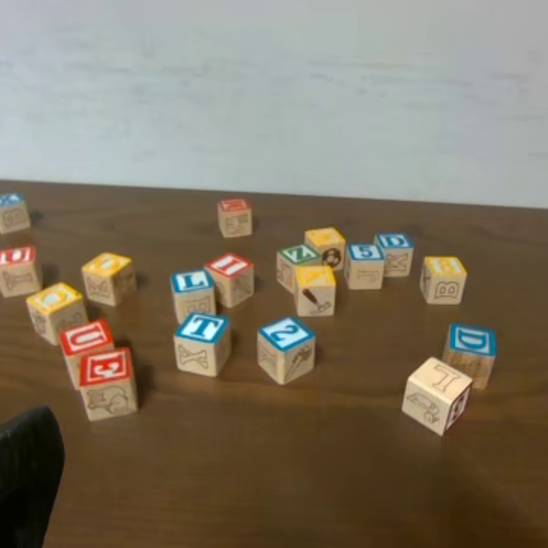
Q1. How much does the wrist need to advance for the fingertips to be even with the pale block located at (107, 379)?
a: 8.8 centimetres
b: 16.9 centimetres
A1. b

Q2. Let me know the depth of the cube located at (203, 337).
a: 33.2 centimetres
b: 19.6 centimetres
A2. a

Q3. Could you work out how far sideways the hand needs to shift to line up with the cube located at (203, 337)?
a: 6.9 centimetres right
b: 6.9 centimetres left
A3. b

Q4. The pale block located at (107, 379) right of the gripper?
a: Yes
b: No
A4. b

